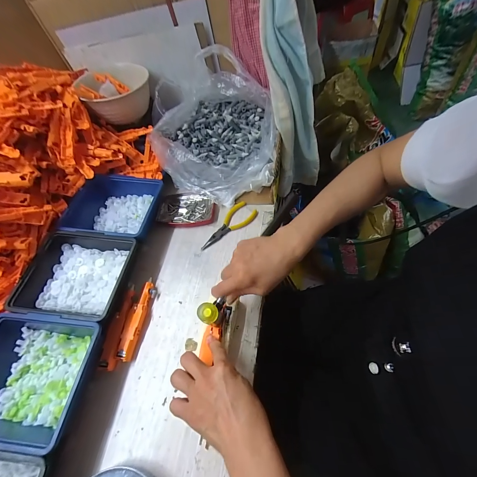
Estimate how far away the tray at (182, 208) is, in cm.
48.8
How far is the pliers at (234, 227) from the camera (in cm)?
45.7
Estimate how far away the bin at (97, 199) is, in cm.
47.4
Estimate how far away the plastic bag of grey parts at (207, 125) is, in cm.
50.9
